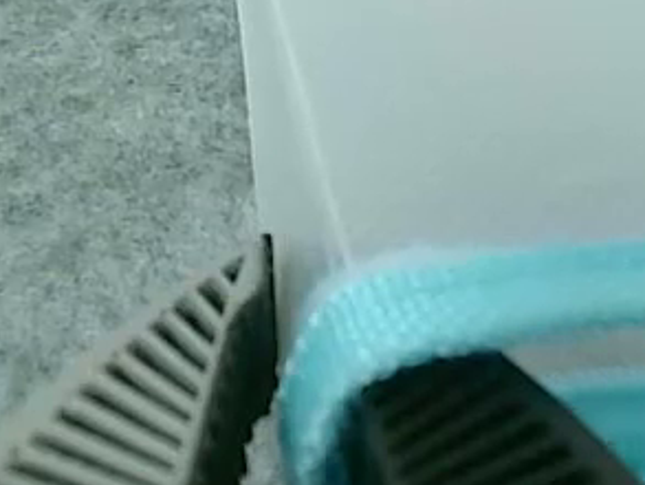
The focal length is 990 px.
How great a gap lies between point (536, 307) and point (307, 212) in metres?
0.086

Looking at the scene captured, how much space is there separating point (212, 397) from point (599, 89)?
0.129 meters

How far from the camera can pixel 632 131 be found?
0.651ft

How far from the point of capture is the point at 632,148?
0.197 meters

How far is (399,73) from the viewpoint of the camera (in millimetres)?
204

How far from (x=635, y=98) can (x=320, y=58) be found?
0.067m

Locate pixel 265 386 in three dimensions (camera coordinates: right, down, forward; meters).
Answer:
(-0.007, 0.018, 0.128)

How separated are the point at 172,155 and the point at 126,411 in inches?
4.45

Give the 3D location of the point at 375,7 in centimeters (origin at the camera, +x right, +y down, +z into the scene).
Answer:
(1.1, -5.1, 21.2)

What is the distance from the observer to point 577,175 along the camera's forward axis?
0.194m

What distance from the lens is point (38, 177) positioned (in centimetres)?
20.8

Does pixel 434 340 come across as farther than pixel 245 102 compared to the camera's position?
No

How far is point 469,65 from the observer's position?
206 mm

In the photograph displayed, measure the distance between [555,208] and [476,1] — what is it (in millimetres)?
53

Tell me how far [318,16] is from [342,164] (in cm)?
3.8

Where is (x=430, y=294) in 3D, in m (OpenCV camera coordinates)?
(0.012, 0.006, 0.110)

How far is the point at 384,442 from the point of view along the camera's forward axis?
0.098 m

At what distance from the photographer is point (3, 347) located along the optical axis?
0.194 m

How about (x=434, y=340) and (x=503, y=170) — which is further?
(x=503, y=170)

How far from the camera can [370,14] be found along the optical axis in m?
0.211
